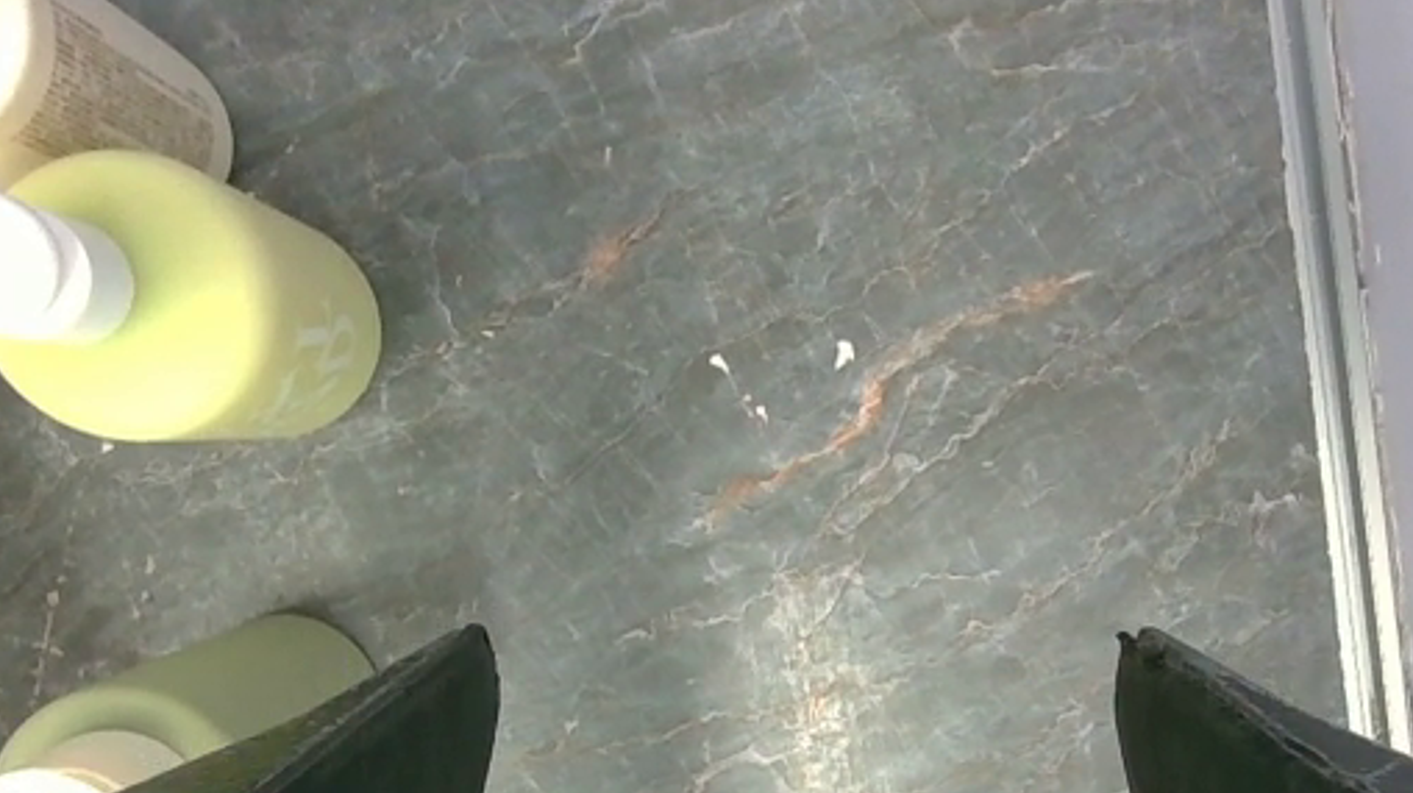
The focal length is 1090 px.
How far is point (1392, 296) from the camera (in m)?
0.42
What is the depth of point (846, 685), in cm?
42.8
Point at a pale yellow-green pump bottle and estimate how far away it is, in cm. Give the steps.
Position in the image: (151, 304)
Edges: (152, 157), (152, 441)
Size in the image = 441 - 157 = 284 px
Physical size: about 7.4 cm
Distance from the camera = focal length * physical size / size in the image = 1090 * 7.4 / 284 = 28.4 cm
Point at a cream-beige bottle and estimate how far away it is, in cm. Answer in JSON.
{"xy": [40, 73], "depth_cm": 27.6}
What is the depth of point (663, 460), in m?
0.41
